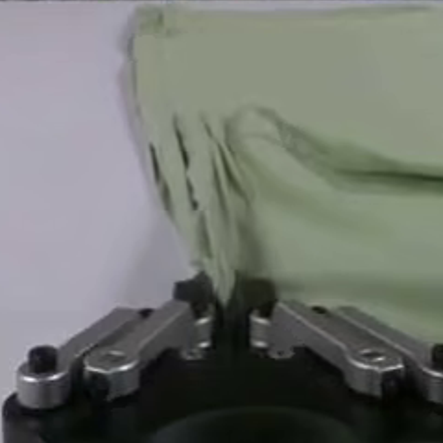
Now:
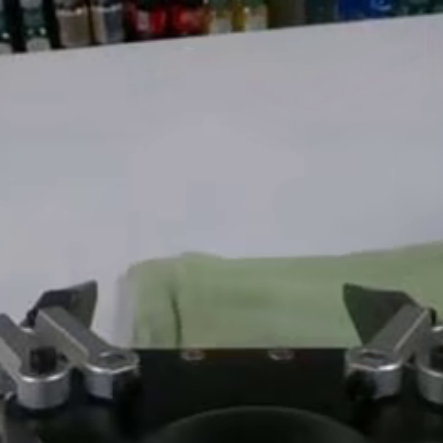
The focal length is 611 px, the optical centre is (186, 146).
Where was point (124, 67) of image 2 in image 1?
[121, 17]
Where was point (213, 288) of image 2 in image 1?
[167, 183]
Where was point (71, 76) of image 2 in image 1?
[69, 20]
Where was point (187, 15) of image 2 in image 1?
hidden
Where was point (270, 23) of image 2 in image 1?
hidden
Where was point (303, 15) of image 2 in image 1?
hidden
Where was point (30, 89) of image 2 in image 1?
[30, 27]
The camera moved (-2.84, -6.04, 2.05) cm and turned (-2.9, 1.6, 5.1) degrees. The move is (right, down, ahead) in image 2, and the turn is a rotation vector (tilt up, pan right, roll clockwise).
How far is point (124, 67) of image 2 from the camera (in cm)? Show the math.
Match in image 1: (121, 17)
Lens distortion: small
Without the rotation = (121, 17) rotated by (2.9, -1.6, -5.1) degrees = (90, -9)
Parallax in y = -9 - 67 = -76 px
Pixels from centre = -9 - 146 = -155 px
Depth = (focal length * move down - pixels from centre * move ahead) / parallax = (611 * (-6.04) - (-155) * 2.05) / (-76) = (-3690.44 - (-317.75)) / (-76) = -3372.69 / (-76) = 44.4 cm
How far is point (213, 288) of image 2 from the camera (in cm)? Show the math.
Match in image 1: (167, 183)
Lens distortion: small
Without the rotation = (167, 183) rotated by (2.9, -1.6, -5.1) degrees = (152, 154)
Parallax in y = 154 - 288 = -134 px
Pixels from centre = 154 - 146 = 8 px
Depth = (focal length * move down - pixels from centre * move ahead) / parallax = (611 * (-6.04) - 8 * 2.05) / (-134) = (-3690.44 - 16.4) / (-134) = -3706.84 / (-134) = 27.7 cm
